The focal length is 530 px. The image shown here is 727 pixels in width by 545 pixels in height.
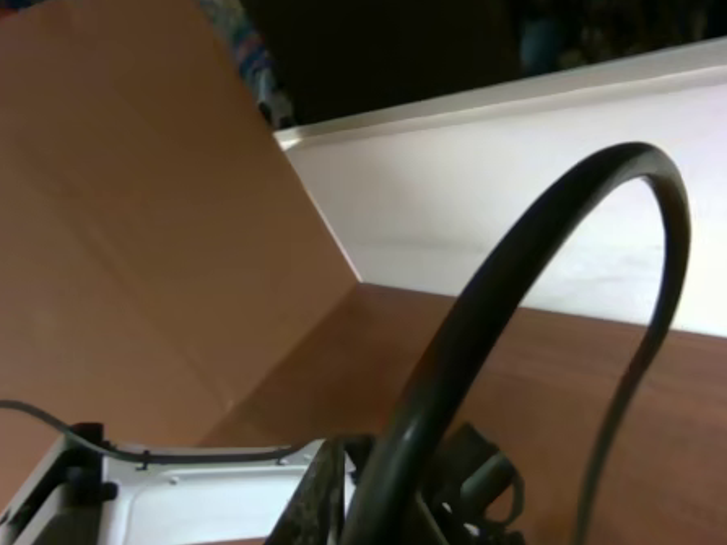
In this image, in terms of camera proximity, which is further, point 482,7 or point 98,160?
point 482,7

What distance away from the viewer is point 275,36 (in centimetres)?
113.3

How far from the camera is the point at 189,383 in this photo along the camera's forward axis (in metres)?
1.027

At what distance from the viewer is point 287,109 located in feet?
3.950

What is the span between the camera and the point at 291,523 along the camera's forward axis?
6.4 centimetres

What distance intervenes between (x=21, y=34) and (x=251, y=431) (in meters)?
0.771

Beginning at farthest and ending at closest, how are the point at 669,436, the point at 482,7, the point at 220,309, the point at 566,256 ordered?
the point at 482,7, the point at 220,309, the point at 566,256, the point at 669,436

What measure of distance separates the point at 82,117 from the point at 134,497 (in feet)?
2.523

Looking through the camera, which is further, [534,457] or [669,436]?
[534,457]

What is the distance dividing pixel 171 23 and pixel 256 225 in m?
0.407

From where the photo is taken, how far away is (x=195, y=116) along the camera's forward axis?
1.009m

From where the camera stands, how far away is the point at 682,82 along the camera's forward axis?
554 mm

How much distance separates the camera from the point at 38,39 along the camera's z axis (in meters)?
0.835

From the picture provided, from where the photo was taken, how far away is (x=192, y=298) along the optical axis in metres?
1.020

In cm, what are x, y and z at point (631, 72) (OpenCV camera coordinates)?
(30.7, -22.9, 60.0)

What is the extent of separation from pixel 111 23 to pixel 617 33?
1856 millimetres

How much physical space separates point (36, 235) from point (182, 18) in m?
0.477

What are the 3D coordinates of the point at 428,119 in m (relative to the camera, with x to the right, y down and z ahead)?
(0.101, -0.238, 0.823)

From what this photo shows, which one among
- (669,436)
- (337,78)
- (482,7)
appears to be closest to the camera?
(669,436)

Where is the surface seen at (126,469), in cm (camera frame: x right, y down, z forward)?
(-14.8, 12.3, 32.7)

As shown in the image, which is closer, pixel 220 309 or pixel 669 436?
pixel 669 436

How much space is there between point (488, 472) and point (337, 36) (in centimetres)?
104.4

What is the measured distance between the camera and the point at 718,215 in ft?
2.033
